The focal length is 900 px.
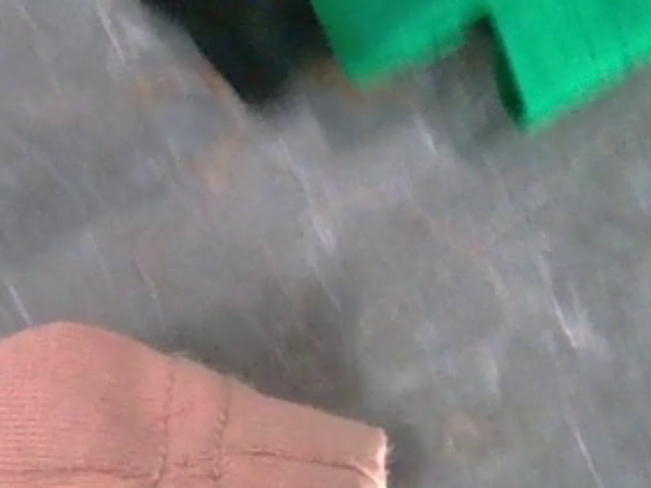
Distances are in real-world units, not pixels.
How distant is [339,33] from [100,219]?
0.061 m

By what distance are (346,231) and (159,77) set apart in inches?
1.87

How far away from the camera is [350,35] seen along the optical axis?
144mm

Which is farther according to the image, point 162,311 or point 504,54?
point 162,311

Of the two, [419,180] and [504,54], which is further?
[419,180]

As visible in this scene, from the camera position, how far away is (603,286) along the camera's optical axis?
17.7 centimetres

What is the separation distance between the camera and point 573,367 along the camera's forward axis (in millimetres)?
176

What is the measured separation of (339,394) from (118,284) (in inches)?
1.89

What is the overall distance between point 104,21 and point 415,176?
0.068 meters

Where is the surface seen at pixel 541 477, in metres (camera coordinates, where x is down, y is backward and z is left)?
(0.045, -0.174, -0.041)

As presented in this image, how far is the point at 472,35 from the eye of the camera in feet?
0.591

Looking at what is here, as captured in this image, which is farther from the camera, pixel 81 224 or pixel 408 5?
pixel 81 224

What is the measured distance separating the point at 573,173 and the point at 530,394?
0.043 meters

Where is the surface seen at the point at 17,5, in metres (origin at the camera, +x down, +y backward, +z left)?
(-0.048, -0.177, 0.062)

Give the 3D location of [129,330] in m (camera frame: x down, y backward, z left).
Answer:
(0.017, -0.173, 0.038)

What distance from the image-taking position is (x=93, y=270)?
17.4 centimetres

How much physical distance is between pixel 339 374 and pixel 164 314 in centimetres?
3.6

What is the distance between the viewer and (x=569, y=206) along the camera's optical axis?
17.8cm

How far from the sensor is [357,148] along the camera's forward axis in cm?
17.8

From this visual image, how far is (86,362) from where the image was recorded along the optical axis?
144 millimetres

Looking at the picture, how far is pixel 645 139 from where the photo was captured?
180 mm
